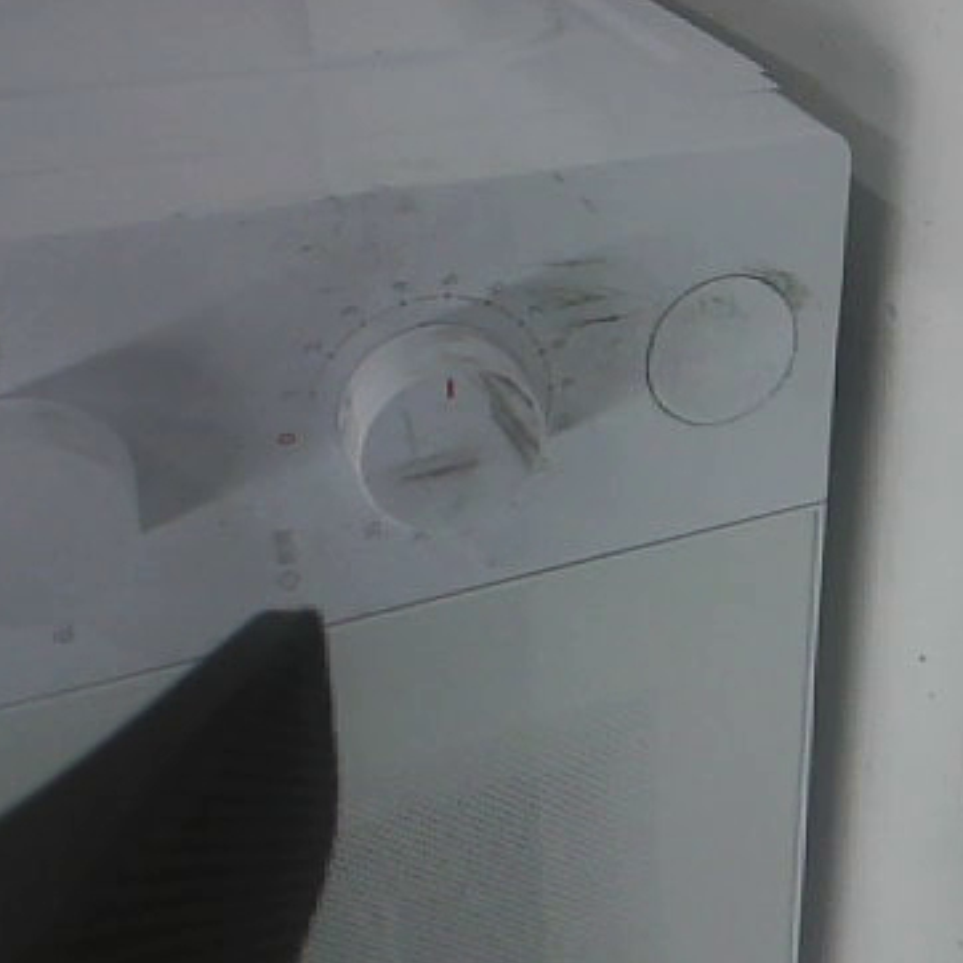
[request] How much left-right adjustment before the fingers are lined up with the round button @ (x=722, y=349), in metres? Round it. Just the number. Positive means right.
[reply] 0.02
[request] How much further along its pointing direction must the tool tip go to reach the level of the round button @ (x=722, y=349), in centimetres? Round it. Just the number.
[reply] 17
